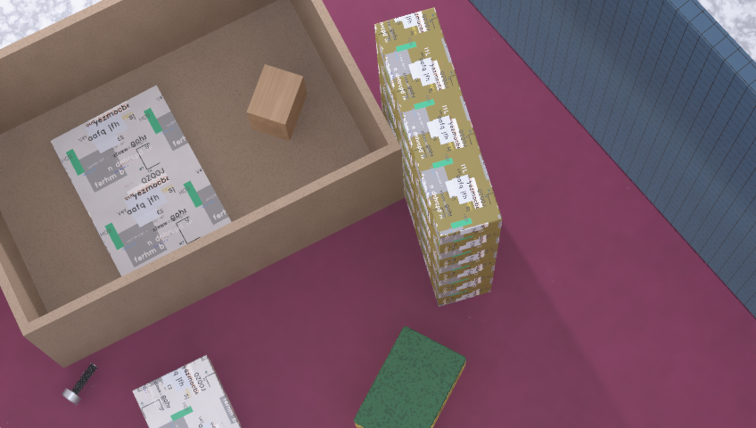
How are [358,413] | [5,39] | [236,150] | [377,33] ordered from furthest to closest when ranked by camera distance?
[5,39] → [236,150] → [358,413] → [377,33]

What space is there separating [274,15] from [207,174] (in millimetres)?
184

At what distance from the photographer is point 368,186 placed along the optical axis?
62.57 inches

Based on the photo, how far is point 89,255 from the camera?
66.21 inches

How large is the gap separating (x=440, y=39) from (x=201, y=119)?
0.37 m

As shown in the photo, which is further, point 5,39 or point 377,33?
point 5,39

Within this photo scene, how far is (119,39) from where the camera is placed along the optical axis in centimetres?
164.8

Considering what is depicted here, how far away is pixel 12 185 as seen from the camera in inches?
67.05

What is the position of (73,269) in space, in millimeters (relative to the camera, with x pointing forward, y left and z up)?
(1678, 306, -56)

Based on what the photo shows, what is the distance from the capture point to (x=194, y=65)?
1730mm

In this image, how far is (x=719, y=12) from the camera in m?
2.57

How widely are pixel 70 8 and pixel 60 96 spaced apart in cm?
93.3

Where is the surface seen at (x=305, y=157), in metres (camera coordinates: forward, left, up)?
(1.701, 0.074, 0.058)

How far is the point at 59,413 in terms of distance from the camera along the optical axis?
1.64 metres

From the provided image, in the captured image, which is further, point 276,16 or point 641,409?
point 276,16

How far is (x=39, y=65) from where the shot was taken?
161.4cm

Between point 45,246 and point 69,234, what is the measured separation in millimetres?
28
